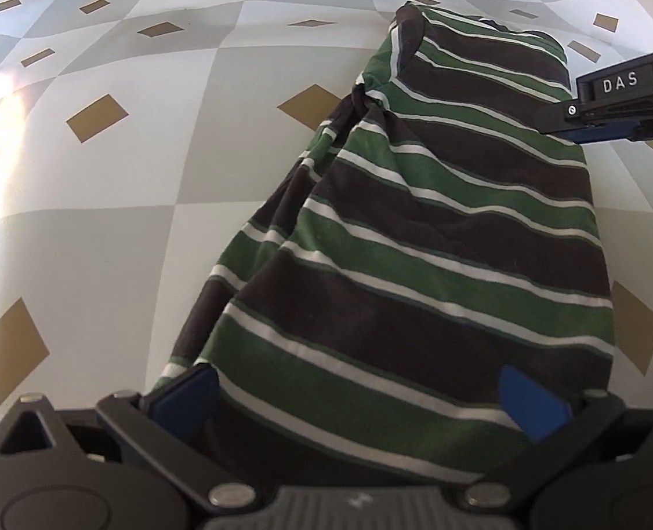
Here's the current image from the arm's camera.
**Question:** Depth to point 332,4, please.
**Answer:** roughly 49.1 centimeters

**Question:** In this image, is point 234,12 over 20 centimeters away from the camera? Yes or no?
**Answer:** yes

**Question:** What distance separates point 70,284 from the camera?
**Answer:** roughly 20.5 centimeters

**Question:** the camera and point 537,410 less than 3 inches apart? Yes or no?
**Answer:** no

